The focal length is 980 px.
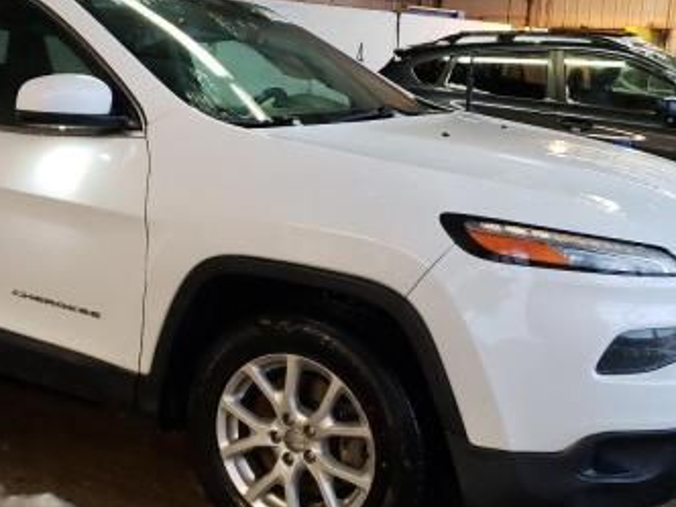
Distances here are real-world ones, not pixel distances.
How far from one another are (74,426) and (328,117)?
1628 millimetres

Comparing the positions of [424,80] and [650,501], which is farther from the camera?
[424,80]

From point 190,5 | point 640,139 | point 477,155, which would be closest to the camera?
point 477,155

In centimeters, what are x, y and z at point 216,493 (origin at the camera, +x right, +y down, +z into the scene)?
(-37, 73, 296)

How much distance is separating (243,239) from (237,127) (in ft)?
1.15

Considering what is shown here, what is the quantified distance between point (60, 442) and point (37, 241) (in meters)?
1.00

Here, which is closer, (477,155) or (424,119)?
(477,155)

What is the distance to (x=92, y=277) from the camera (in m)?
2.96

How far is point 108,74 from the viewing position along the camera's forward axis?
118 inches

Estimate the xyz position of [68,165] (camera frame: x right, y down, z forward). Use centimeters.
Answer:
(-83, -27, 296)

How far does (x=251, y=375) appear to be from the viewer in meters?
2.83

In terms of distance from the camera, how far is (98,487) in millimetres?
3310

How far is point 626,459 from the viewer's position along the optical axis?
258cm

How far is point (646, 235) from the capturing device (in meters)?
2.60

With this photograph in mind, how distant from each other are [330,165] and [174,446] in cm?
155

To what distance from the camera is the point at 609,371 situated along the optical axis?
248 cm

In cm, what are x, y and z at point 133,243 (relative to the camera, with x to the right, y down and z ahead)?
(-61, -3, 287)

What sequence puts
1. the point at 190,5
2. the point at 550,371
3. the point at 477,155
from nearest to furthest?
1. the point at 550,371
2. the point at 477,155
3. the point at 190,5

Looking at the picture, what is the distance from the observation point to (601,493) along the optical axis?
2.58 meters

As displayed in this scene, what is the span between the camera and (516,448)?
2.51m

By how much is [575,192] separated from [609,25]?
17.8 metres

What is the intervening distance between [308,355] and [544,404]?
2.11 feet

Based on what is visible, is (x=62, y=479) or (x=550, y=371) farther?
(x=62, y=479)
